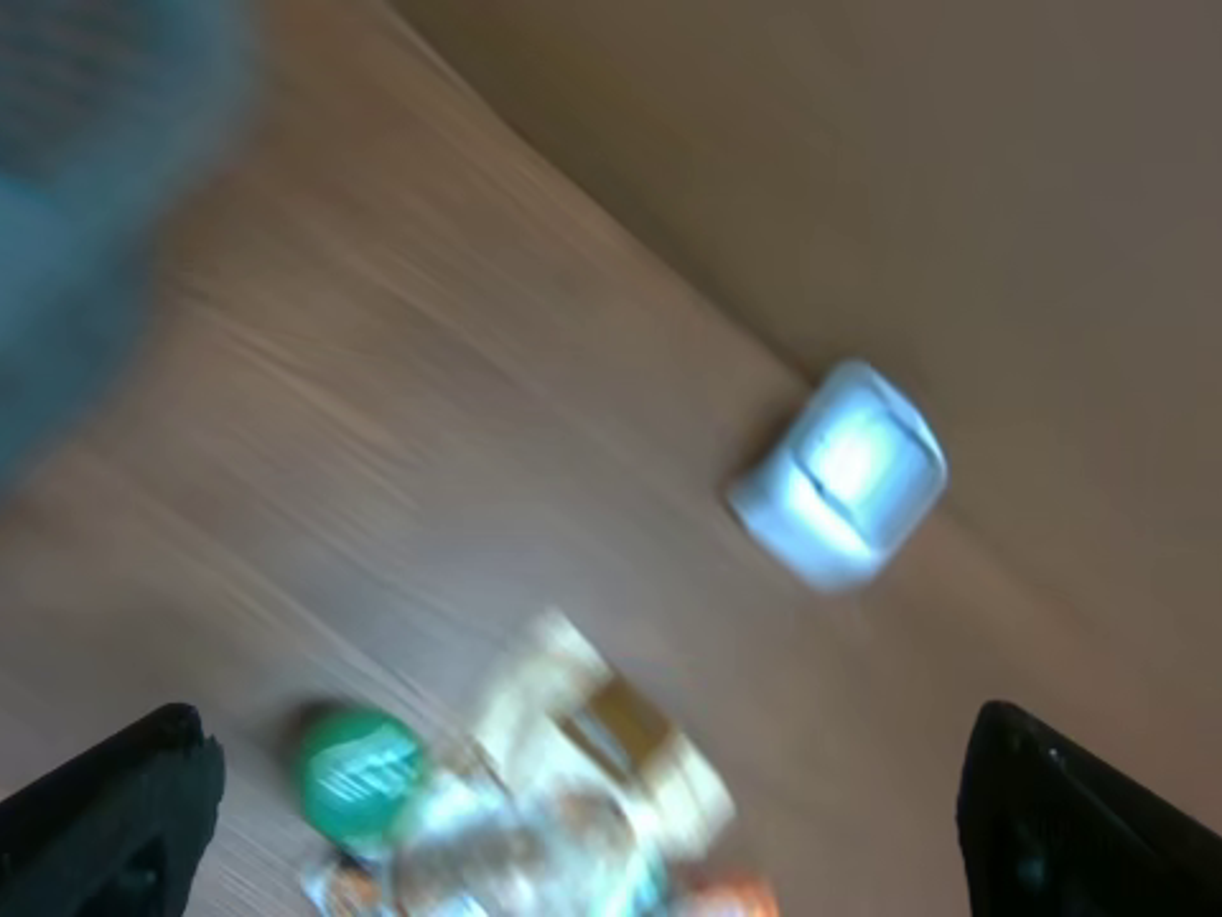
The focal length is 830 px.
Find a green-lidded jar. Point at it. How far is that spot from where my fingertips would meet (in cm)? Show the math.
Where the fingertips would meet: at (539, 754), depth ≈ 9.5 cm
Green-lidded jar: at (360, 752), depth ≈ 42.1 cm
Forward = object depth - fingertip depth = 42.1 - 9.5 = 32.6 cm
Right of the fingertips ≈ -9.5 cm
Down from the fingertips ≈ 11.5 cm
Distance = √(forward² + right² + down²) = √(32.6² + (-9.5)² + 11.5²) = 35.9 cm
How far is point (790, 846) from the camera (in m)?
0.581
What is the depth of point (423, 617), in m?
0.530
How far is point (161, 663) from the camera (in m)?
0.472
